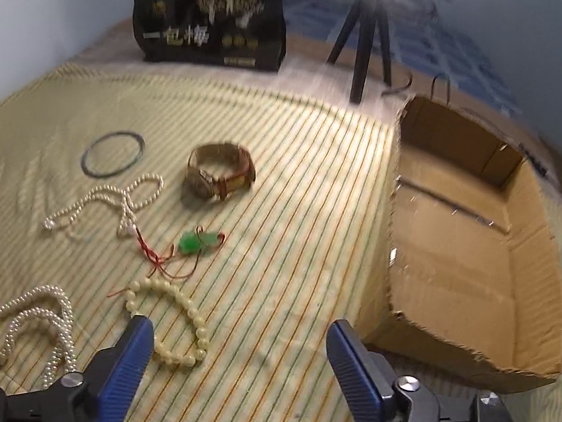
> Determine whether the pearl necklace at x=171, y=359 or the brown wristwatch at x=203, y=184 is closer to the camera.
the pearl necklace
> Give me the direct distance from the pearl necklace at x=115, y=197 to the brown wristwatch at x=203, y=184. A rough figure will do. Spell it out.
three inches
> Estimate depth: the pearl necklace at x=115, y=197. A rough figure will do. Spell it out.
ten inches
